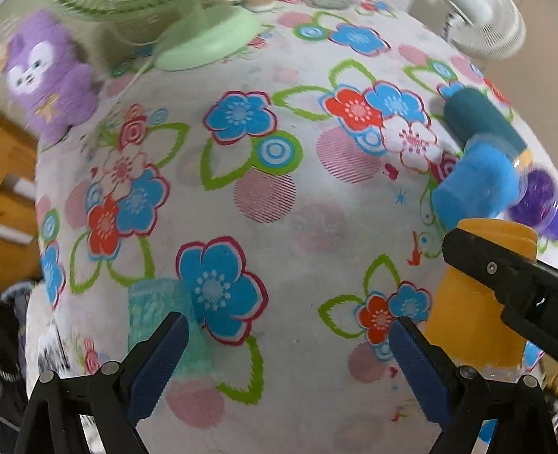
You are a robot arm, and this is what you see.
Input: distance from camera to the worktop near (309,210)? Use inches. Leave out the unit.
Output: 8.6
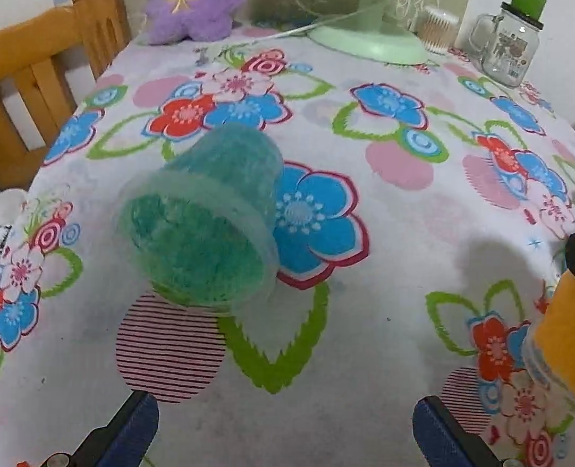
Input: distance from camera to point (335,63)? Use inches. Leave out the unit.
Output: 13.6
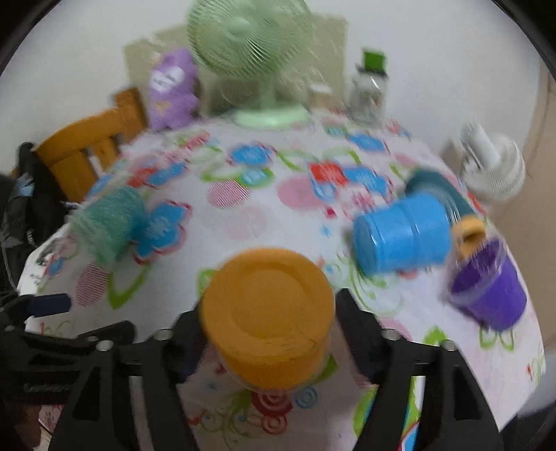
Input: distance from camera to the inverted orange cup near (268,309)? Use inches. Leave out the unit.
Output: 3.2
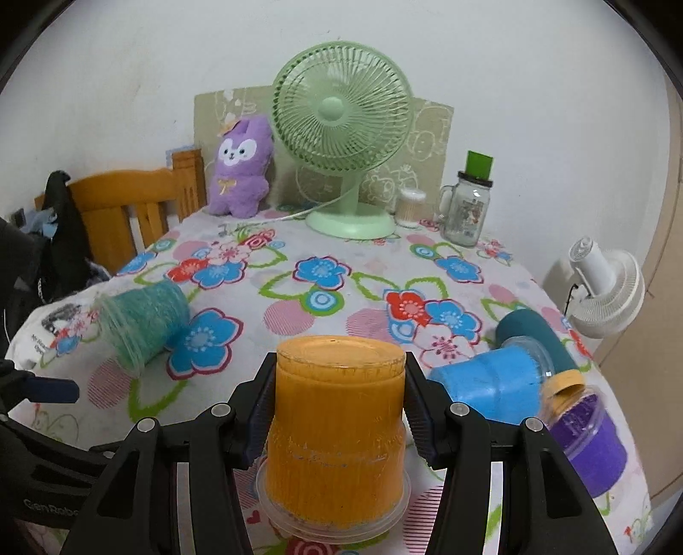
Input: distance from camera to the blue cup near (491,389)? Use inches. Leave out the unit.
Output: 5.5
